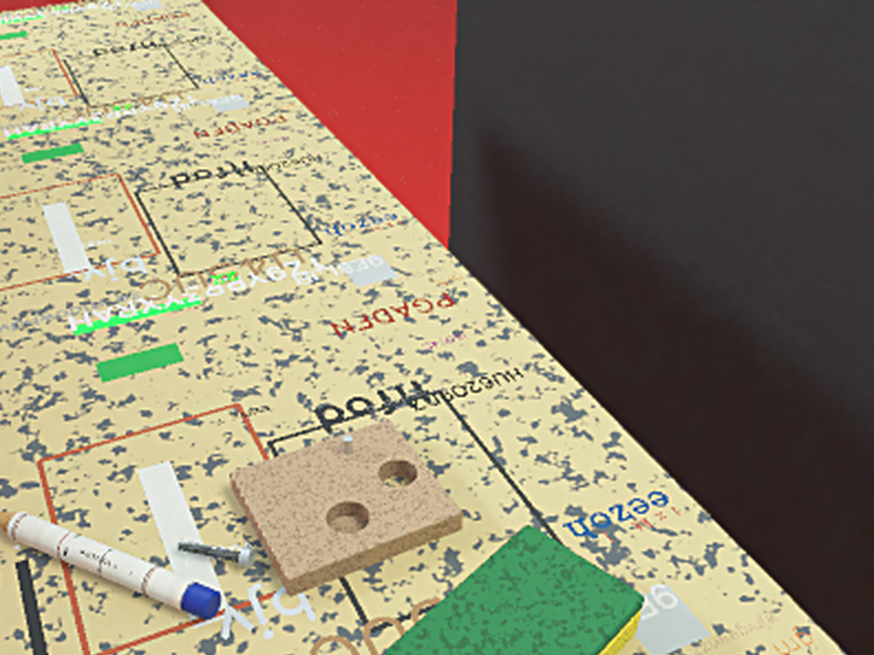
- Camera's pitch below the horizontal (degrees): 35
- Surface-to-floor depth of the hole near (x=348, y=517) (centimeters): 0.9
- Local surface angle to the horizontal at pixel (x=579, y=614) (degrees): 0
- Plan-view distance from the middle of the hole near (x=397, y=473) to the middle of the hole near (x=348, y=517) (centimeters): 3.6
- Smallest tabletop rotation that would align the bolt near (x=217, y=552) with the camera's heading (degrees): 79
